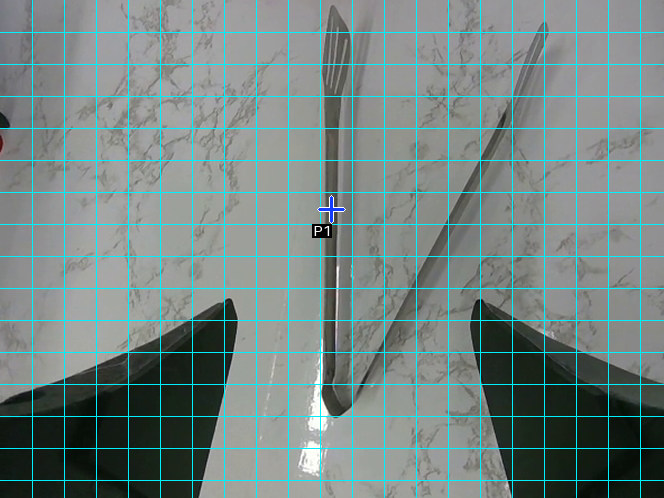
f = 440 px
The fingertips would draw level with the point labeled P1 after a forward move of 15 centimetres.
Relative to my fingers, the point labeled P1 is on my left.
